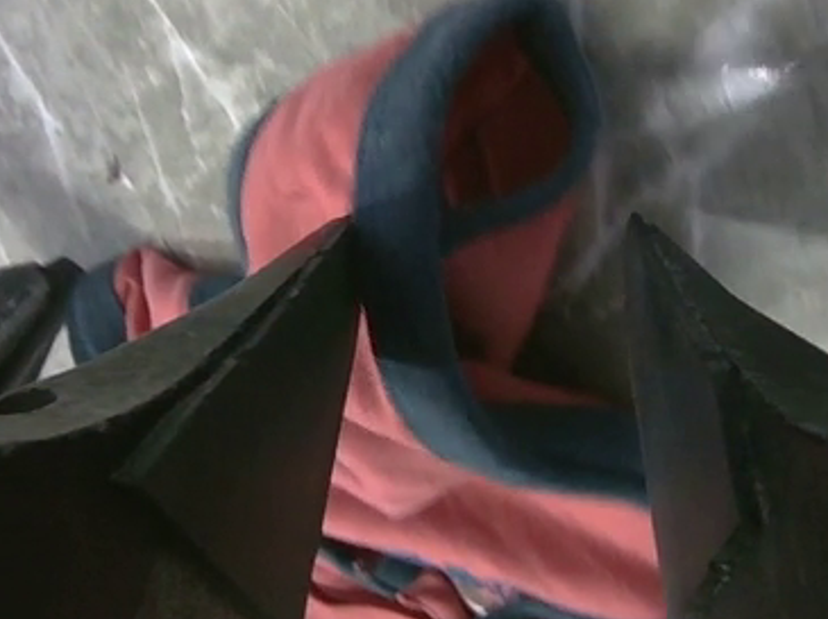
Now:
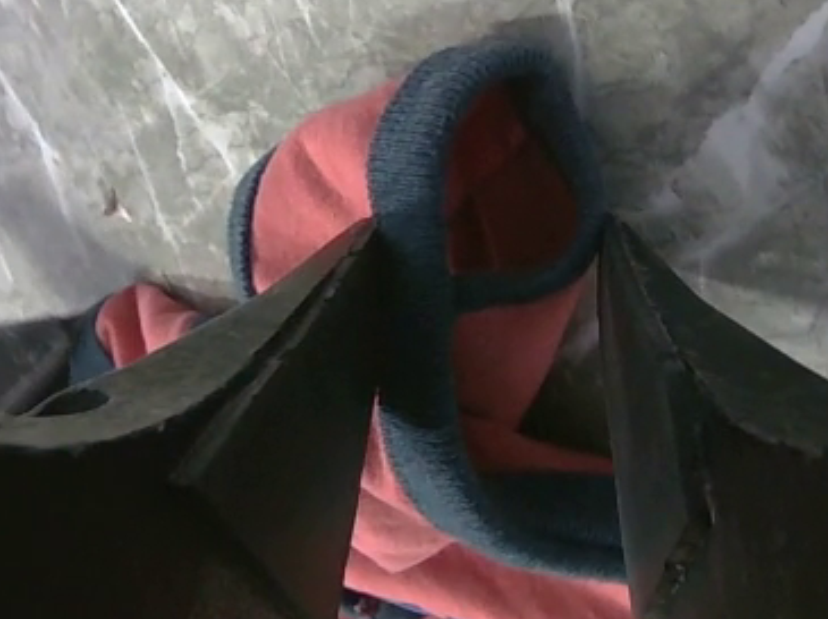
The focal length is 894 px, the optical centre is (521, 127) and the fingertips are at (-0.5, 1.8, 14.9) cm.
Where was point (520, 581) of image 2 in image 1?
[517, 525]
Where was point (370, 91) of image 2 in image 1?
[373, 39]
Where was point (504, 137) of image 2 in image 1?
[507, 66]
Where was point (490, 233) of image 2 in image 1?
[491, 156]
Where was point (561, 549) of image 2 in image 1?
[559, 463]
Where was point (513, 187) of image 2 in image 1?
[514, 108]
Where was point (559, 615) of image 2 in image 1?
[555, 557]
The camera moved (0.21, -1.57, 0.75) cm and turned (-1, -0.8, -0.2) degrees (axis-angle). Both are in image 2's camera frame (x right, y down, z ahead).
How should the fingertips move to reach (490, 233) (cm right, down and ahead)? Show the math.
Match in image 1: (491, 156)
Lens distortion: small
Without the rotation = (491, 156) rotated by (1, 0.8, 0.2) degrees = (503, 140)
Disparity in y = 140 - 233 = -93 px
Pixels from centre = 140 - 127 = 13 px
Depth = (focal length * move down - pixels from centre * move ahead) / disparity = (894 * (-1.57) - 13 * 0.75) / (-93) = (-1403.58 - 9.75) / (-93) = -1413.33 / (-93) = 15.2 cm
Right of the camera = (x - centre x) * depth / focal length = (490 - 521) * 15.2 / 894 = -0.5 cm
Down from the camera = (y - centre y) * depth / focal length = (233 - 127) * 15.2 / 894 = 1.8 cm
Offset = (right, down, depth) - fingertips = (-0.5, 1.8, 15.2) - (-0.5, 1.8, 14.9) = (0.0, 0.0, 0.3) cm
Would closing now pinch that exact spot? yes
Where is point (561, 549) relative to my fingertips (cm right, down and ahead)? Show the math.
Match in image 1: (559, 463)
Lens distortion: small
Without the rotation = (559, 463) rotated by (1, 0.8, 0.2) degrees = (570, 446)
Disparity in y = 446 - 549 = -103 px
Pixels from centre = 446 - 127 = 319 px
Depth = (focal length * move down - pixels from centre * move ahead) / disparity = (894 * (-1.57) - 319 * 0.75) / (-103) = (-1403.58 - 239.25) / (-103) = -1642.83 / (-103) = 15.9 cm
Right of the camera = (x - centre x) * depth / focal length = (561 - 521) * 15.9 / 894 = 0.7 cm
Down from the camera = (y - centre y) * depth / focal length = (549 - 127) * 15.9 / 894 = 7.5 cm
Offset = (right, down, depth) - fingertips = (0.7, 7.5, 15.9) - (-0.5, 1.8, 14.9) = (1.2, 5.7, 1.0) cm
Would closing now pinch that exact spot? no
